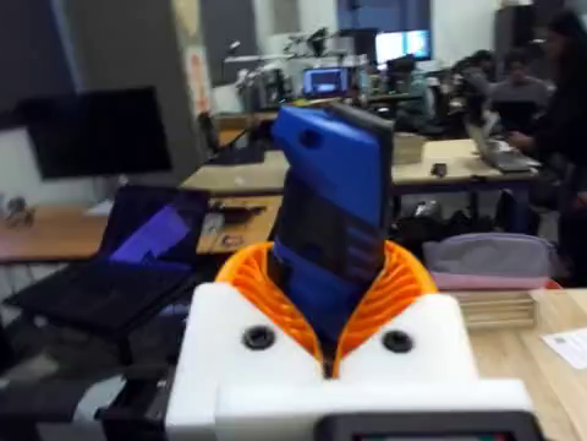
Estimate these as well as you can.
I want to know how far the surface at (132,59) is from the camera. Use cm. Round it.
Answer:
About 304 cm
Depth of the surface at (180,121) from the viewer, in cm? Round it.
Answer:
About 312 cm
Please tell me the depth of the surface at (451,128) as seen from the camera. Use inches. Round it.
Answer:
About 183 in
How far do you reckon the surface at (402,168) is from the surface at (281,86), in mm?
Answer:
About 2243 mm
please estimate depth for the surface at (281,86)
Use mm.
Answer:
About 4349 mm
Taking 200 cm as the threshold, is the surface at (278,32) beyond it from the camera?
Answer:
Yes
